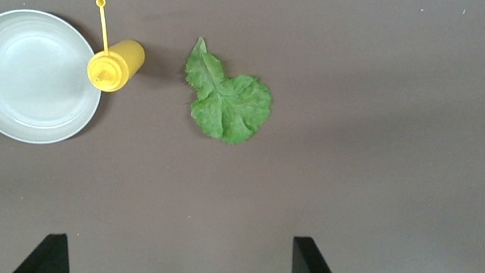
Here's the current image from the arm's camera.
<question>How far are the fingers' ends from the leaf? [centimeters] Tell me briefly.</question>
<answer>The leaf lies roughly 43 centimetres from the fingertips.</answer>
